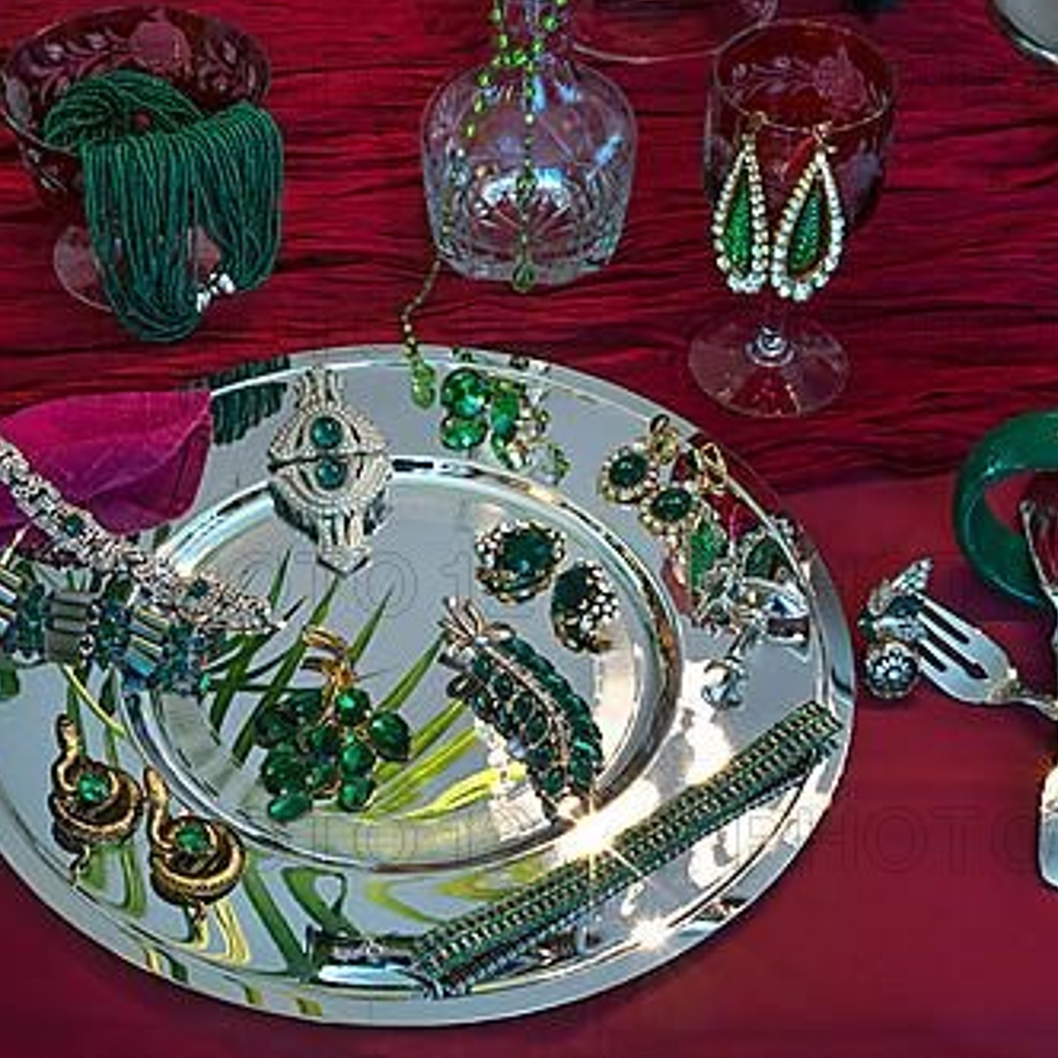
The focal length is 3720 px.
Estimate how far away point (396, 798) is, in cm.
120.8
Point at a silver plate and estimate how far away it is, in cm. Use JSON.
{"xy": [434, 807], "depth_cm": 120.6}
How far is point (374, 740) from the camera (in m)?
1.221
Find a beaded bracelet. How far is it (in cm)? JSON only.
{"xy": [17, 587], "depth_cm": 125.1}
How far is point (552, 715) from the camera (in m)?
1.223
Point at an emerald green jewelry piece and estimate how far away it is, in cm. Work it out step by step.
Location: (623, 858)
Endpoints: (419, 979), (839, 721)
Span in pixels = sqrt((839 - 419)^2 + (979 - 721)^2) = 493 px
Real span: about 15.7 cm
Distance from the camera = focal length * real span / span in pixels = 3720 * 15.7 / 493 = 118.5 cm
